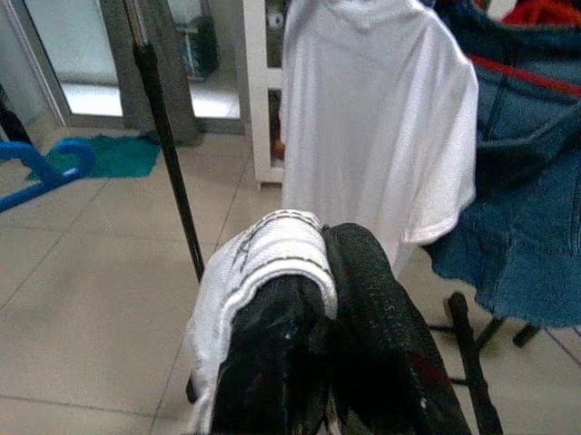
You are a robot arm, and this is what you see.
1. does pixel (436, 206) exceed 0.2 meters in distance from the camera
Yes.
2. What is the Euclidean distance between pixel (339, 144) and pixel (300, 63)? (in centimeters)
13.1 centimeters.
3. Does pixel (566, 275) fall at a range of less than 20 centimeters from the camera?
No.
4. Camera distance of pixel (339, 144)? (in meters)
0.547 meters.
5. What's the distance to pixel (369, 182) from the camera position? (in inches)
20.0 inches.
